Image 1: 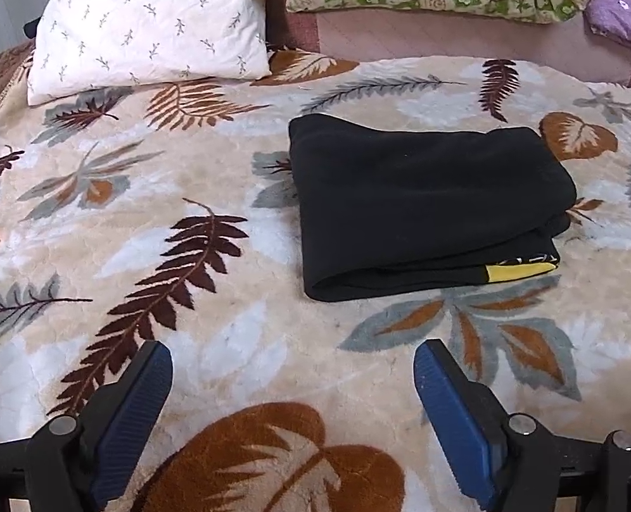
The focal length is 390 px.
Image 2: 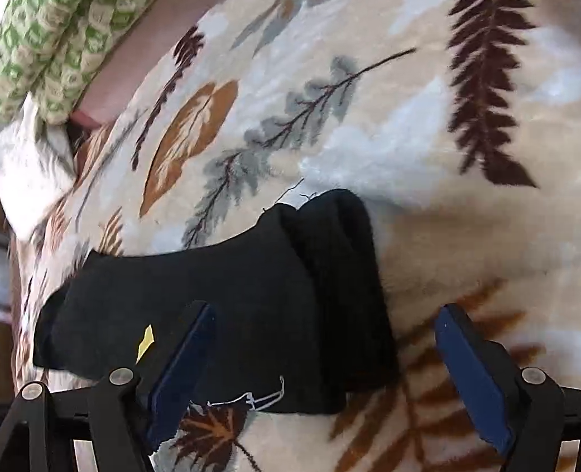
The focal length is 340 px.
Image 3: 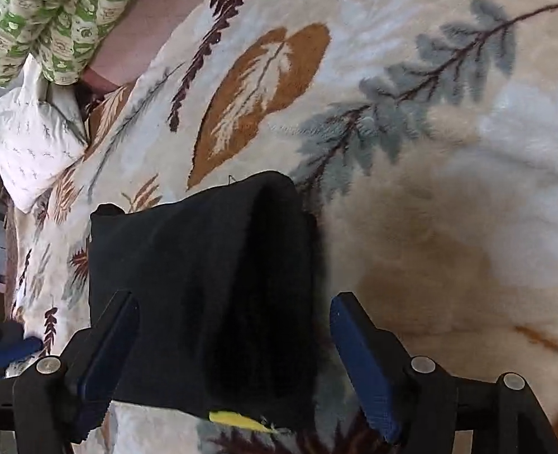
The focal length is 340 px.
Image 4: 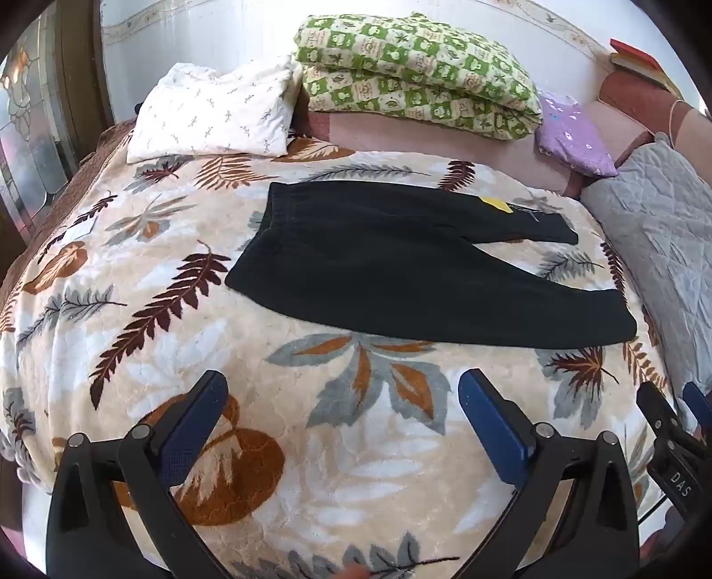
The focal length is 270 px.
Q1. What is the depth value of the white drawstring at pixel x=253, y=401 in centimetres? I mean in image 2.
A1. 15.4 centimetres

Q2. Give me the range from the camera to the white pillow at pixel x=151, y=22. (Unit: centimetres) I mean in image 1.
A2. 43.2 centimetres

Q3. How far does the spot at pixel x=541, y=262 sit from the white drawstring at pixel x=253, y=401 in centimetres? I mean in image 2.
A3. 14.3 centimetres

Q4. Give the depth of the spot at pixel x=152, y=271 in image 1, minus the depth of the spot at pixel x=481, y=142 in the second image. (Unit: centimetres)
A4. 13.1 centimetres

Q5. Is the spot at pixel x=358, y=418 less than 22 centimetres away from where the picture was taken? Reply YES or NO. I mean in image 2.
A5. YES

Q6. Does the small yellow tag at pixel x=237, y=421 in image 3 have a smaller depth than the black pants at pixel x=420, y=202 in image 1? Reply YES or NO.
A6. YES

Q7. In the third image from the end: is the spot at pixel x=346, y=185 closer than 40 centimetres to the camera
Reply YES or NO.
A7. YES

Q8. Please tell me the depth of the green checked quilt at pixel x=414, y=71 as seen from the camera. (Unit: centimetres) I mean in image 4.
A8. 34.1 centimetres

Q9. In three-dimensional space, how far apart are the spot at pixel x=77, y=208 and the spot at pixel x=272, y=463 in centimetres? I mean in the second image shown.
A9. 57.3 centimetres

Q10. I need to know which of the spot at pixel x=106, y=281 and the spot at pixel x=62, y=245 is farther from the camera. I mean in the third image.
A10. the spot at pixel x=62, y=245

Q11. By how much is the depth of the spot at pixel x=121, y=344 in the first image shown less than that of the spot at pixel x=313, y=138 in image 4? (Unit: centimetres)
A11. 31.2 centimetres

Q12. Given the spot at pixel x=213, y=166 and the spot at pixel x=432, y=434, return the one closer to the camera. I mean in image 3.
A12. the spot at pixel x=432, y=434

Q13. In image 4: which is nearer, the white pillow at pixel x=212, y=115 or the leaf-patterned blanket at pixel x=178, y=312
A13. the leaf-patterned blanket

